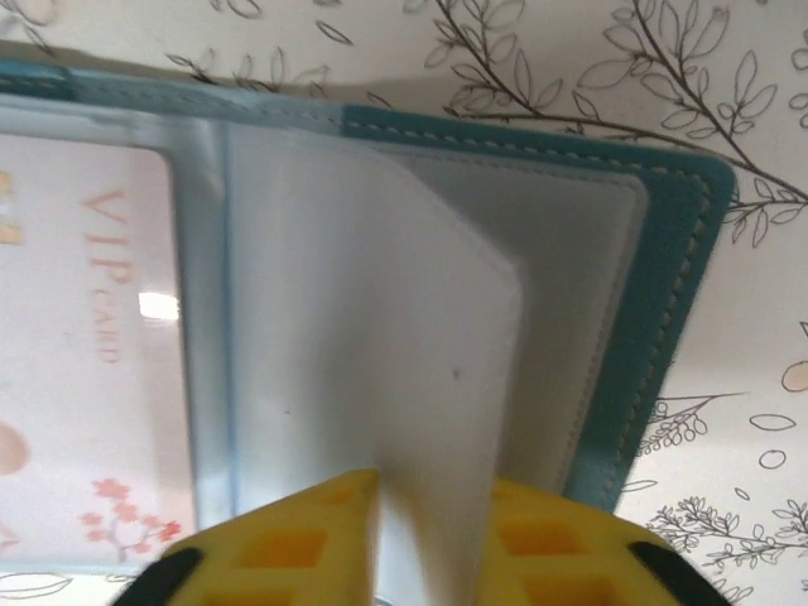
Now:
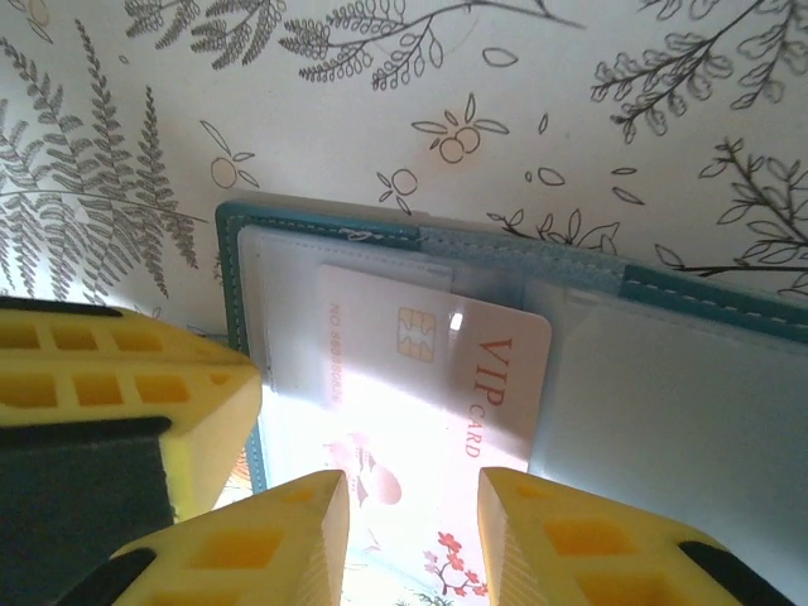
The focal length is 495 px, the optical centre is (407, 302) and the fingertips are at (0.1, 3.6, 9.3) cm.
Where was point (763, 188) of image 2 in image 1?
[461, 27]
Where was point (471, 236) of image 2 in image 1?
[147, 84]
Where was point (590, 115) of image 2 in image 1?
out of view
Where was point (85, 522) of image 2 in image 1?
out of view
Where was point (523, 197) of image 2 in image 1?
[211, 32]
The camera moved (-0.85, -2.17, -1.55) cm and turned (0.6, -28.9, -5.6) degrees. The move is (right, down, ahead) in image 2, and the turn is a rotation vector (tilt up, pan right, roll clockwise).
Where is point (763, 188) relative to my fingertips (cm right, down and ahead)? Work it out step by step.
Match in image 1: (461, 27)
Lens distortion: small
Without the rotation = (461, 27) rotated by (-0.6, 28.9, 5.6) degrees = (790, -7)
Disparity in y = -7 − 188 = -195 px
Pixels from centre = -7 − 302 = -309 px
Depth = (focal length × move down − pixels from centre × move ahead) ÷ disparity = (495 × (-2.17) − (-309) × (-1.55)) ÷ (-195) = (-1074.15 − 478.95) ÷ (-195) = -1553.1 ÷ (-195) = 8.0 cm
Right of the camera = (x − centre x) × depth ÷ focal length = (763 − 407) × 8.0 ÷ 495 = 5.8 cm
Down from the camera = (y − centre y) × depth ÷ focal length = (188 − 302) × 8.0 ÷ 495 = -1.8 cm
Offset = (right, down, depth) − fingertips = (5.8, -1.8, 8.0) − (0.1, 3.6, 9.3) = (5.7, -5.4, -1.3) cm
Between the fingers? no
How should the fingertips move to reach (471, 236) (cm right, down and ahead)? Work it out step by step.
Match in image 1: (147, 84)
Lens distortion: small
Without the rotation = (147, 84) rotated by (-0.6, 28.9, 5.6) degrees = (436, 103)
Disparity in y = 103 − 236 = -133 px
Pixels from centre = 103 − 302 = -199 px
Depth = (focal length × move down − pixels from centre × move ahead) ÷ disparity = (495 × (-2.17) − (-199) × (-1.55)) ÷ (-133) = (-1074.15 − 308.45) ÷ (-133) = -1382.6 ÷ (-133) = 10.4 cm
Right of the camera = (x − centre x) × depth ÷ focal length = (471 − 407) × 10.4 ÷ 495 = 1.3 cm
Down from the camera = (y − centre y) × depth ÷ focal length = (236 − 302) × 10.4 ÷ 495 = -1.4 cm
Offset = (right, down, depth) − fingertips = (1.3, -1.4, 10.4) − (0.1, 3.6, 9.3) = (1.2, -5.0, 1.1) cm
Between the fingers? no
